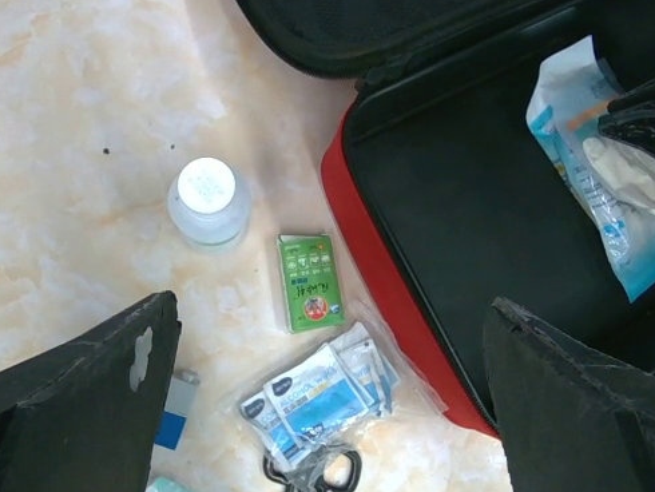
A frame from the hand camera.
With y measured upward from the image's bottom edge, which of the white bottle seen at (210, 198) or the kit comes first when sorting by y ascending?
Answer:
the white bottle
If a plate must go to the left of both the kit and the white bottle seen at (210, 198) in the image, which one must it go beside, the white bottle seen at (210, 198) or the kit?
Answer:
the white bottle
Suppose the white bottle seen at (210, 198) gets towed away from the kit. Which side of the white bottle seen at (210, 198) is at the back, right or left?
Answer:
right
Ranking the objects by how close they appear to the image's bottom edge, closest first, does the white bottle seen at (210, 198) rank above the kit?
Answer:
yes
